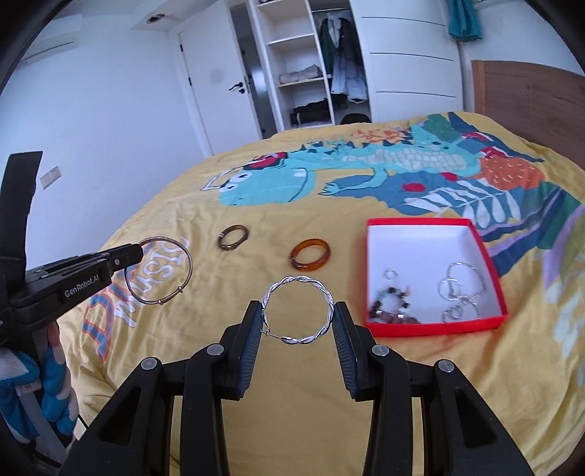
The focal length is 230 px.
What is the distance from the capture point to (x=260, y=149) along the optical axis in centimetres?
108.1

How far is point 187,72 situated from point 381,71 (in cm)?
198.0

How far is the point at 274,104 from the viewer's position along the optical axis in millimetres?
1408

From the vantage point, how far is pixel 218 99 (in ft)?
5.65

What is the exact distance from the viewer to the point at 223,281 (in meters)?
0.40

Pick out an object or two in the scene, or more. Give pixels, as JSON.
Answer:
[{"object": "twisted silver hoop", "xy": [314, 284]}, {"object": "bangle", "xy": [187, 271]}]

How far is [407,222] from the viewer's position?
366 millimetres

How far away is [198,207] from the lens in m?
0.67

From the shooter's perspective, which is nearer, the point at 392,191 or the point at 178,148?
the point at 392,191

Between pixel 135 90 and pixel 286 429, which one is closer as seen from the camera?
pixel 286 429

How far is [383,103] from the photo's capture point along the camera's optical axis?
1.23 metres

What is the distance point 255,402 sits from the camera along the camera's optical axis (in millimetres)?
221

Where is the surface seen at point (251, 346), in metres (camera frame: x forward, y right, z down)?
(0.085, -0.019, 0.039)

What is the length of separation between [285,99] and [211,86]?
2.815 feet

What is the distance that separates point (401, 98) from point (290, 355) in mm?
1642

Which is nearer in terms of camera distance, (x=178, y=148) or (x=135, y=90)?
(x=135, y=90)

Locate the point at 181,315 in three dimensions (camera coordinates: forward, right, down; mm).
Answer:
(348, -204, 115)

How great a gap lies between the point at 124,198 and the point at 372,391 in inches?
79.74
